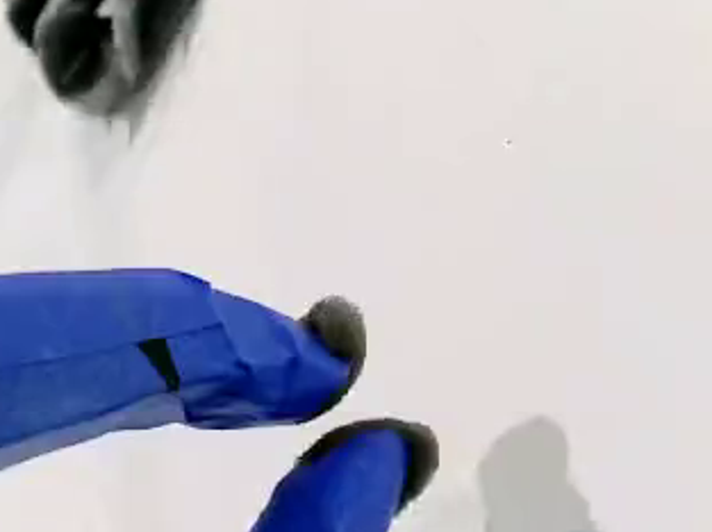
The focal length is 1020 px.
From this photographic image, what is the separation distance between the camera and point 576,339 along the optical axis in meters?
0.159

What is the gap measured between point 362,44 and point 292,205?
0.139 feet

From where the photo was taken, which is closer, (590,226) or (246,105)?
(590,226)

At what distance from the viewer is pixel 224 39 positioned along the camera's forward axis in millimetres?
321

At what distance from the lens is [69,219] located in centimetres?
43.1

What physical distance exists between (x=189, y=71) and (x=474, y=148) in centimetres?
17.0

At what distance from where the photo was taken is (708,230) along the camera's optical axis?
141 mm

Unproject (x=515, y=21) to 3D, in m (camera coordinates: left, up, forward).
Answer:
(-0.030, 0.045, 0.193)

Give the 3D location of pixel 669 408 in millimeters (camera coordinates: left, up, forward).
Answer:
(-44, -20, 140)

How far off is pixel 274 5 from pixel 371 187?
0.091 metres

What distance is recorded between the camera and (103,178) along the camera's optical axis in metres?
0.399

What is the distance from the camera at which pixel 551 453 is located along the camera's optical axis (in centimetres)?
15.9

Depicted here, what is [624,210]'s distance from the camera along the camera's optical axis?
0.513ft

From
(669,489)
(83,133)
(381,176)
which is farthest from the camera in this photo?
(83,133)

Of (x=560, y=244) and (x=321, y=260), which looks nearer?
(x=560, y=244)

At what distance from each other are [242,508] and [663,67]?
144mm

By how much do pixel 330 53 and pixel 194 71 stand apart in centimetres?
9.6

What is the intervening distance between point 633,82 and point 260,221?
130 millimetres

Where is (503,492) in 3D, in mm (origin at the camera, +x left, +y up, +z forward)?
(-24, -37, 167)

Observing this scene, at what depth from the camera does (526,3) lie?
190 millimetres

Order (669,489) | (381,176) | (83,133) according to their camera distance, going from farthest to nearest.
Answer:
(83,133) → (381,176) → (669,489)

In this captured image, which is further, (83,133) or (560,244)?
(83,133)

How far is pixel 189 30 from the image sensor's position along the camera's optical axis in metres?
0.350
